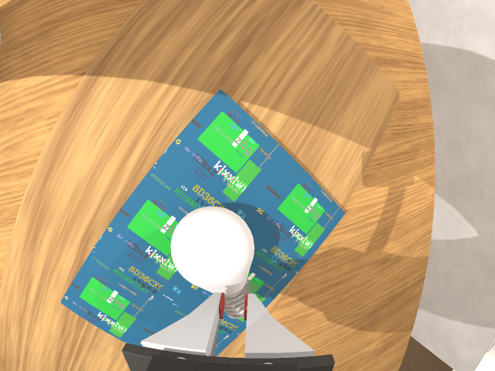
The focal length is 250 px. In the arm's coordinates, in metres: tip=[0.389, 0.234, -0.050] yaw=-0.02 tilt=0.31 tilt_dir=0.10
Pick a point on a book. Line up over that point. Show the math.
Book: at (185, 181)
Spot straight below the gripper: (229, 286)
Offset right in the image: about -0.023 m
Offset up in the image: about 0.063 m
Image right, in the arm's axes = (cos(yaw), sin(yaw)) = (cos(-0.02), sin(-0.02)) = (1.000, -0.020)
Image up, in the arm's axes = (-sin(yaw), cos(yaw)) = (0.020, 1.000)
Move = offset right * image right + offset up * image up = -0.023 * (1.000, -0.020) + 0.063 * (0.020, 1.000) = (-0.022, 0.063) m
New position = tip + move = (0.389, 0.234) + (-0.022, 0.063) = (0.367, 0.297) m
Distance to move = sqrt((-0.022)^2 + 0.063^2) = 0.067 m
Lined up before the move (within 0.02 m)? 0.067 >= 0.02, so no
